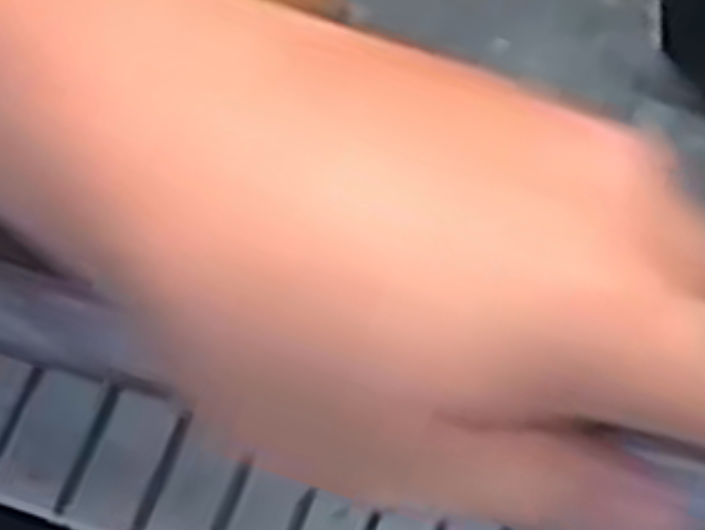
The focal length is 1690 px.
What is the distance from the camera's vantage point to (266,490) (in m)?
0.380

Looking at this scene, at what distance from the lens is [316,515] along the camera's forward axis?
37.6cm

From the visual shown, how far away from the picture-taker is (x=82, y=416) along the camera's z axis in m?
0.395

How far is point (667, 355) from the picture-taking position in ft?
0.968

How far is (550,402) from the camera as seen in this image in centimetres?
29.6

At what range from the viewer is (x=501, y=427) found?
300 mm

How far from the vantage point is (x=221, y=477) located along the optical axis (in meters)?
0.385

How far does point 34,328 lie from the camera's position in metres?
0.377
